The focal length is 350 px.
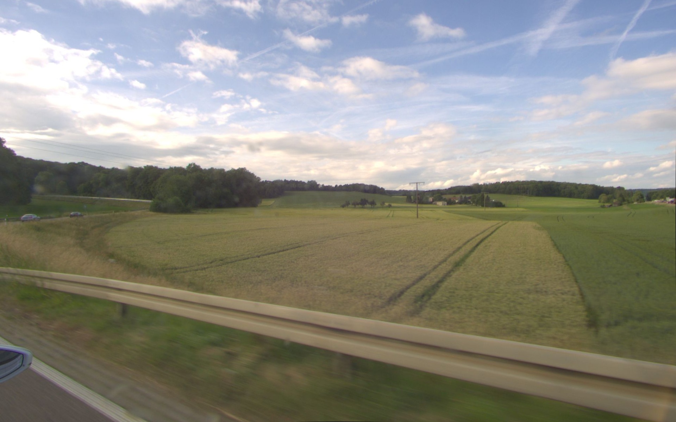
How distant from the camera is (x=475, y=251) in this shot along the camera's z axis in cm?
4238

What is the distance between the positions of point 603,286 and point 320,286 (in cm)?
2032

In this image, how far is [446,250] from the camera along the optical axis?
43.6 meters

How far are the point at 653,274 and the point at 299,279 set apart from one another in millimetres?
28469

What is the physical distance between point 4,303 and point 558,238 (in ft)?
204

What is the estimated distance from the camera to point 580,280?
87.7 feet

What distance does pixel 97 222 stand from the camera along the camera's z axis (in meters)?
76.5

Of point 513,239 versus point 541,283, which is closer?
point 541,283

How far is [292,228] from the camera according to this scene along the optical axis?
73.7 meters

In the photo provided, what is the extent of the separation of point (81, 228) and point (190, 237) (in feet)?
84.7

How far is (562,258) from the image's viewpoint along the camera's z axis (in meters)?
37.5

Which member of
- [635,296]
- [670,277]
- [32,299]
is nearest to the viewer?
[32,299]

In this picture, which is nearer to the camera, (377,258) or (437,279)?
(437,279)

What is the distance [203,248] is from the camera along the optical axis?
44530mm

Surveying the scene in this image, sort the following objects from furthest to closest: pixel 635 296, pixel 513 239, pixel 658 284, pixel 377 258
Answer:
pixel 513 239 > pixel 377 258 > pixel 658 284 > pixel 635 296

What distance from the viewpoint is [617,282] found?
26.1 m

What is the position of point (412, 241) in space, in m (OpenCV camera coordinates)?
(10.91, 3.46, 50.88)

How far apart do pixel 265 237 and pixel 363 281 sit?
32.0 meters

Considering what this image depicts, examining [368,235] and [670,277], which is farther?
[368,235]

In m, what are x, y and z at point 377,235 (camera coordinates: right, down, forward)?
(6.79, 3.09, 60.10)

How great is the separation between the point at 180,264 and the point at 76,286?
99.8ft

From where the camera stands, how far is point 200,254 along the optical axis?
39845mm

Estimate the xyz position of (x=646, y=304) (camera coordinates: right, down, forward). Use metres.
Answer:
(17.63, 4.81, 19.78)
